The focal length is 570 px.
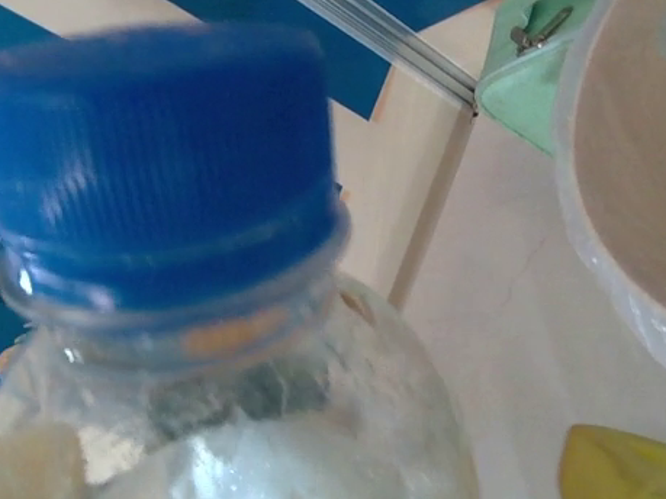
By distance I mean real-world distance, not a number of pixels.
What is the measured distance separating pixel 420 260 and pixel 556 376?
1.007 feet

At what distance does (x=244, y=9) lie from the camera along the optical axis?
758 mm

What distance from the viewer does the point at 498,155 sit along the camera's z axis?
2.579 feet

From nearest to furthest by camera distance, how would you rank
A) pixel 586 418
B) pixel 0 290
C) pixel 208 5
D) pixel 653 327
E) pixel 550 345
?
1. pixel 653 327
2. pixel 586 418
3. pixel 550 345
4. pixel 0 290
5. pixel 208 5

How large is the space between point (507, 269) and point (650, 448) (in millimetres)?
623

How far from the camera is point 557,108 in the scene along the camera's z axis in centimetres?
27.2

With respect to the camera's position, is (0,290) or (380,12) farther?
(380,12)

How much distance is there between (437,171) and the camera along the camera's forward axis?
92.3 centimetres

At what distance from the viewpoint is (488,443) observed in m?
0.606

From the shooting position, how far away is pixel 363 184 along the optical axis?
2.832 ft

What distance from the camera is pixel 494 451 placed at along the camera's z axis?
0.597 meters

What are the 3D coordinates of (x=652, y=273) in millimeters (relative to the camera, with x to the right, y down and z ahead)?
(124, 9, 225)

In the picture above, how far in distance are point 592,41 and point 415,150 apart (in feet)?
2.090

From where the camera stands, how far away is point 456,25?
2.590 ft

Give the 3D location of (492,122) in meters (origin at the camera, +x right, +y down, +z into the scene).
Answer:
(0.229, -0.183, 0.826)

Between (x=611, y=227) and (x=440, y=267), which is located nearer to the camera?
(x=611, y=227)

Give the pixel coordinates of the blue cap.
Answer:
(158, 132)

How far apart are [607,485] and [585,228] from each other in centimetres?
17.0
